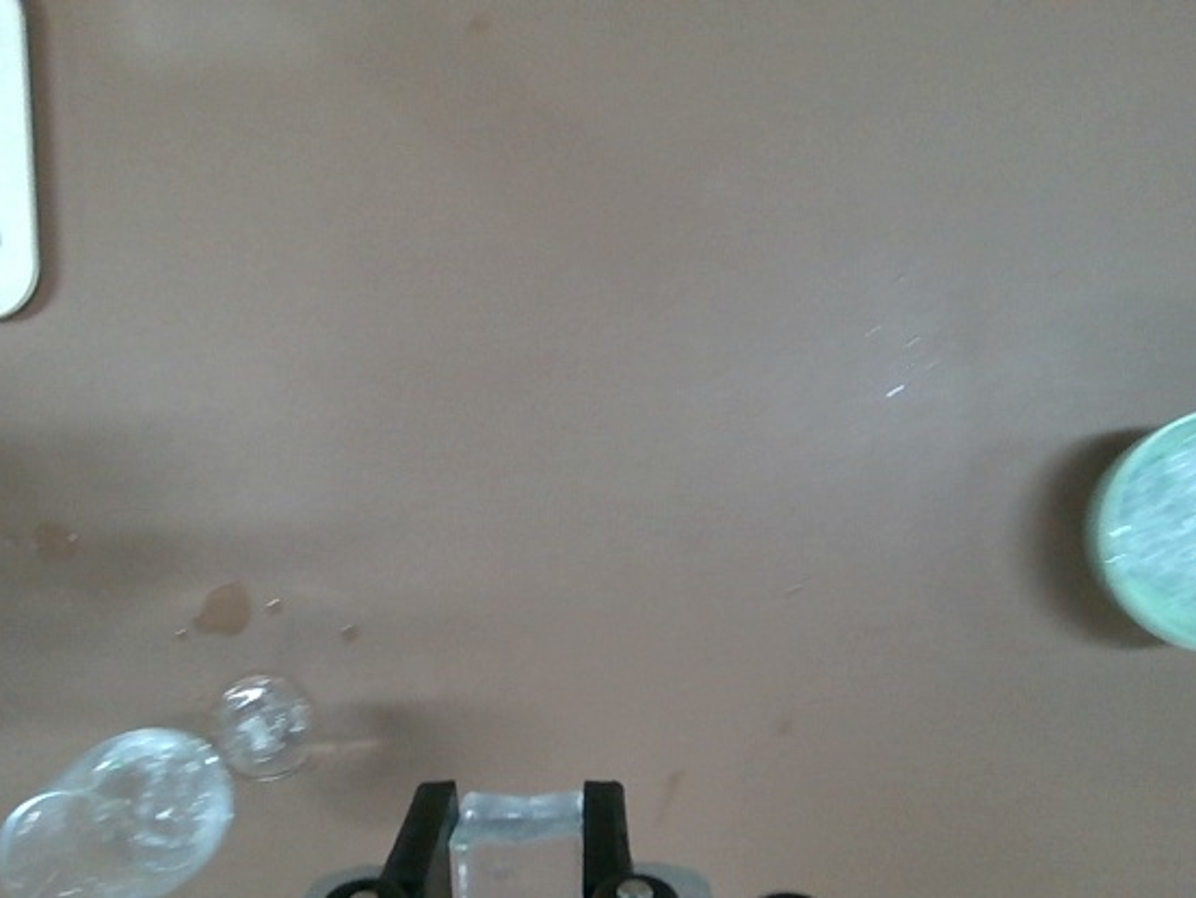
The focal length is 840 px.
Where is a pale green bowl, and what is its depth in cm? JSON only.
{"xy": [1177, 507], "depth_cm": 48.3}
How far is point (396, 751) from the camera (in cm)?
54.2
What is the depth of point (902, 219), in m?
0.510
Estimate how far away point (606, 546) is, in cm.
52.8
